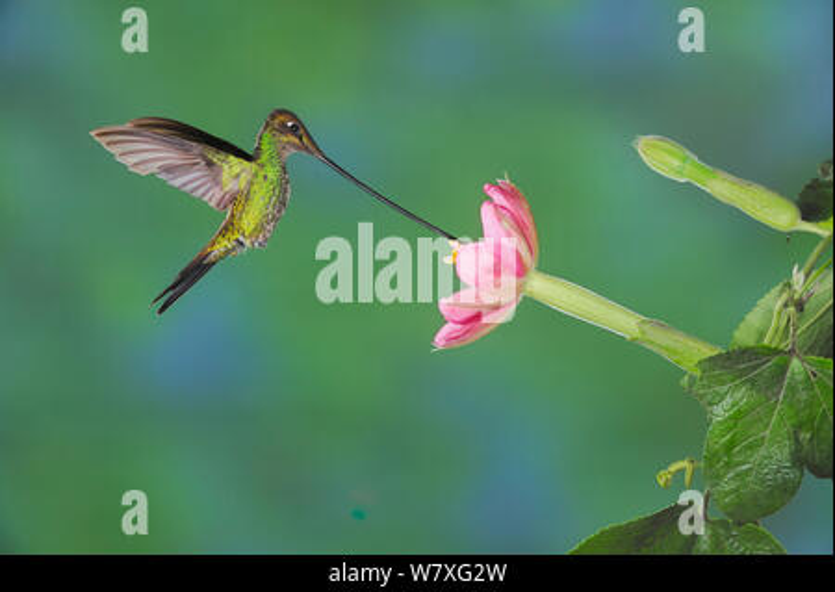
Operator: How much is the width of the passionflower at 522,277, in millimeters?
Robot: ~80 mm
Operator: I'd like the real length of the passionflower at 522,277, please. Give it in millimeters.
Robot: ~154 mm
